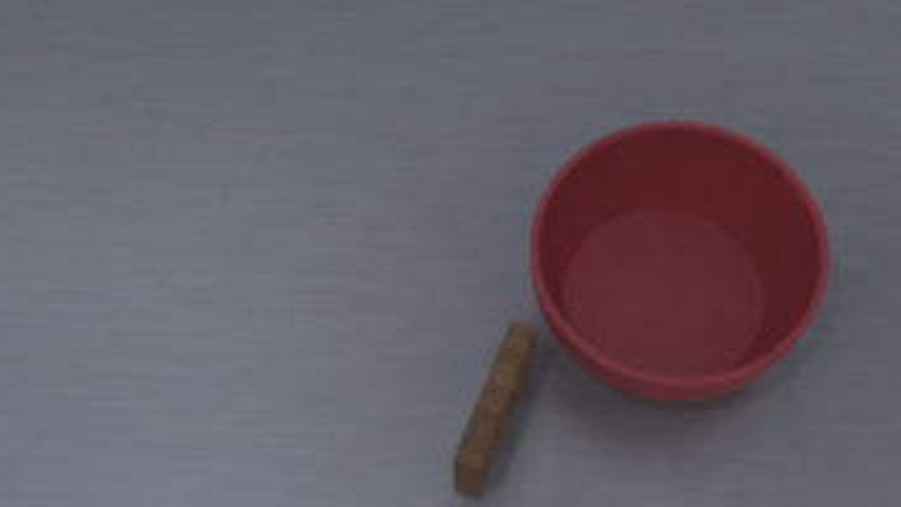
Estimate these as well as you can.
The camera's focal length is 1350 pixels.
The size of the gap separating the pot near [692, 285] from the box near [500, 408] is 0.6 centimetres.
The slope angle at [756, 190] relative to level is 77 deg.
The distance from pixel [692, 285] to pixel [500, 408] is 12.6 centimetres.
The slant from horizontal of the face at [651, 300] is 0 deg.
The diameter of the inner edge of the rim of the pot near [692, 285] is 12.0 centimetres.
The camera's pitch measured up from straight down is 26 deg.
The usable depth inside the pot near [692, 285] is 5.2 centimetres.
